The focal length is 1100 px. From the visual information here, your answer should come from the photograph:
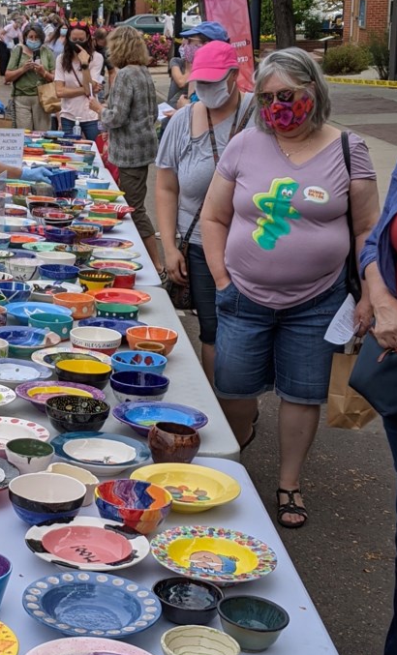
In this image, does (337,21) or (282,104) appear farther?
(337,21)

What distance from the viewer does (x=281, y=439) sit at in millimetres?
4651

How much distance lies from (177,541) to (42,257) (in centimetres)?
309

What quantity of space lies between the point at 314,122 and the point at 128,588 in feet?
7.43

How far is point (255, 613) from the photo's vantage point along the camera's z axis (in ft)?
7.37

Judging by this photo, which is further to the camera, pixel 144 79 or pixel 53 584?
pixel 144 79

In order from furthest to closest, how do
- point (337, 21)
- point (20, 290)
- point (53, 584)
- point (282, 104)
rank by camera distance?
1. point (337, 21)
2. point (20, 290)
3. point (282, 104)
4. point (53, 584)

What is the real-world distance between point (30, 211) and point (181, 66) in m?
2.72

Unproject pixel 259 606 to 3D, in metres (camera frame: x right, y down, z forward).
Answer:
(0.13, 0.58, 2.27)

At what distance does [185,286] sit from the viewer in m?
5.41

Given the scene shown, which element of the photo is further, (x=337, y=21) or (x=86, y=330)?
(x=337, y=21)

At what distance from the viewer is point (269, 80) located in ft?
13.0

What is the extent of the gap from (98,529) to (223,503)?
0.39 m

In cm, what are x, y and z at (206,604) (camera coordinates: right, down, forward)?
(2, 58, 226)

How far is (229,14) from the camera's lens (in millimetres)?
10398

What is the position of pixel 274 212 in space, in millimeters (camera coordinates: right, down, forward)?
(281, -427, 4108)

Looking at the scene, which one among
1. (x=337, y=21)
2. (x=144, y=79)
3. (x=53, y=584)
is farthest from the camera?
(x=337, y=21)

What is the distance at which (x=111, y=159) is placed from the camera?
8.88 m

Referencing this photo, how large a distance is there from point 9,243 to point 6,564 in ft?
12.0

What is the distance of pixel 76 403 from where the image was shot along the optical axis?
3.36 metres

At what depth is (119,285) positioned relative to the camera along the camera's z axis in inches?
200

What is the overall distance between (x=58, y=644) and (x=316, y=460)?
380 cm

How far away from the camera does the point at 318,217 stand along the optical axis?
409 centimetres
